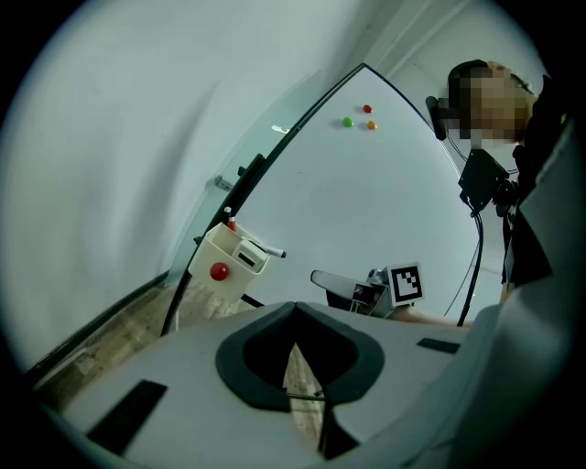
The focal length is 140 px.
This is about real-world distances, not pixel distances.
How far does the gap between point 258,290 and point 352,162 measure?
41.6cm

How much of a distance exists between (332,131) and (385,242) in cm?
33.9

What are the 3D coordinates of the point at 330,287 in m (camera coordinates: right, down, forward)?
(0.068, 0.091, 0.221)

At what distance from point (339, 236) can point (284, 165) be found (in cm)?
22.3

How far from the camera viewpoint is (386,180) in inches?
13.10

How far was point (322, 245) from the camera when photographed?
34.0 cm

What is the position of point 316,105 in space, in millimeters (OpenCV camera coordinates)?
(68, -345, 290)

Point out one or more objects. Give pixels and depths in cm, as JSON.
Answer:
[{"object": "whiteboard", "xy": [366, 201], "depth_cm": 33.6}]

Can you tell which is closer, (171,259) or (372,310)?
(372,310)

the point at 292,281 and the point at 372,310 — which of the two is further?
the point at 292,281

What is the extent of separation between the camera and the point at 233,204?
305 mm

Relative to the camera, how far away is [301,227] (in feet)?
1.085

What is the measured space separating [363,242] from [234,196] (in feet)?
1.142

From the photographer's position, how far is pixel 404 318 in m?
0.167

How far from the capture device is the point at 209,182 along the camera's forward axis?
874 mm

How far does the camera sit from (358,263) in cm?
35.7

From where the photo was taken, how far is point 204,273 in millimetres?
220

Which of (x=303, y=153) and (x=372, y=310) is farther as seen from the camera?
(x=303, y=153)
